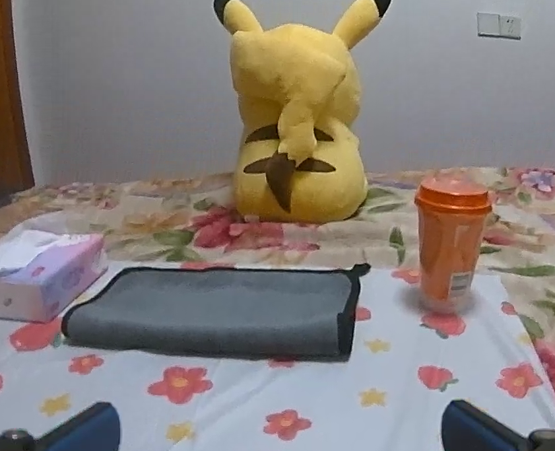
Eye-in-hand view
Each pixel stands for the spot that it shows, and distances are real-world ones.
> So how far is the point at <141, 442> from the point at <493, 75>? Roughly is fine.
176 centimeters
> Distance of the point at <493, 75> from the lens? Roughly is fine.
165 centimeters
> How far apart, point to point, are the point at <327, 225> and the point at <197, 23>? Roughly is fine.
129 centimeters
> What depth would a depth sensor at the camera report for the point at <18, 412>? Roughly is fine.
37 centimeters
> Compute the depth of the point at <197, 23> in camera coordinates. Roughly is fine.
176 centimeters
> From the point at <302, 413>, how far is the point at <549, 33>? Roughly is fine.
179 centimeters
